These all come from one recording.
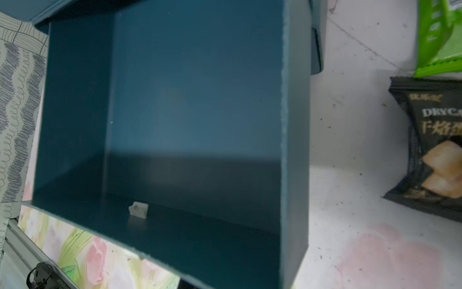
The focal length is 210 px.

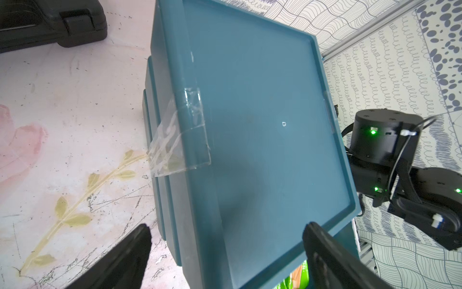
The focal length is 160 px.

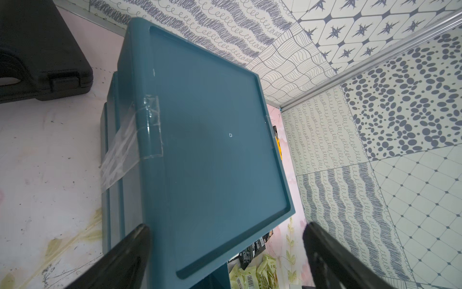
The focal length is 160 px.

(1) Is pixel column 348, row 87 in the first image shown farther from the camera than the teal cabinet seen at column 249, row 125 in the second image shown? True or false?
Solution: True.
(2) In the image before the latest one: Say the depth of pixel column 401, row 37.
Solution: 0.534 m.
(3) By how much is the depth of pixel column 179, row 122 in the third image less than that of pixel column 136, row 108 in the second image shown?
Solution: 0.152 m.
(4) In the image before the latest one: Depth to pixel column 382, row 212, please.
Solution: 0.577 m.
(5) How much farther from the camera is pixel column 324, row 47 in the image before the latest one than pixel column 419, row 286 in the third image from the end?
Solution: 0.523 m.
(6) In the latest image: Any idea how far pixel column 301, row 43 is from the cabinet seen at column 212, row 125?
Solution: 0.499 m.
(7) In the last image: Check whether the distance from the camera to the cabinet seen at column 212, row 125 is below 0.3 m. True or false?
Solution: True.
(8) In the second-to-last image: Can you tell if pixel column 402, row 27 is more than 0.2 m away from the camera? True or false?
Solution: True.
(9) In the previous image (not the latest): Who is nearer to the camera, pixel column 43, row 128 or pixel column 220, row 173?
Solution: Pixel column 220, row 173.
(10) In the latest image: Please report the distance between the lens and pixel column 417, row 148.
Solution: 0.519 m.
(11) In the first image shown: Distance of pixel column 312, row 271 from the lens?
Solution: 0.185 m.
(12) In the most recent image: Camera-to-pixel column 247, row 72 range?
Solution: 0.244 m.
